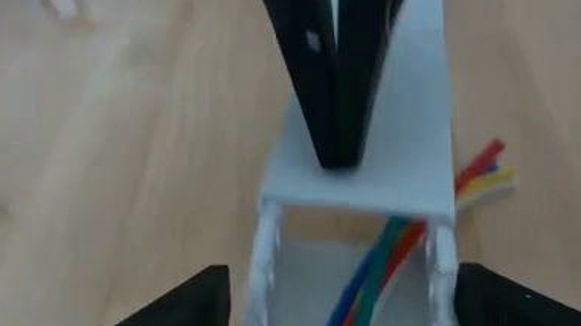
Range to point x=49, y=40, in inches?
Looks like 10.7 in.
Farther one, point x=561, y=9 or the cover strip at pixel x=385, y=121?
Point x=561, y=9, it's more distant.
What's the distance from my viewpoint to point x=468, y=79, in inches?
9.1 in from the camera.
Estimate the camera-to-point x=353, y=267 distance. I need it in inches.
The camera is 6.3 in from point x=353, y=267.
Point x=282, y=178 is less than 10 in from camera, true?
Yes.
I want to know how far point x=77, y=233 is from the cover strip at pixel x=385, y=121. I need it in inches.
Around 4.7 in.
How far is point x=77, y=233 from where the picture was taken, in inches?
The camera is 7.2 in from point x=77, y=233.
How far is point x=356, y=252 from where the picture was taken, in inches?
Around 6.5 in.
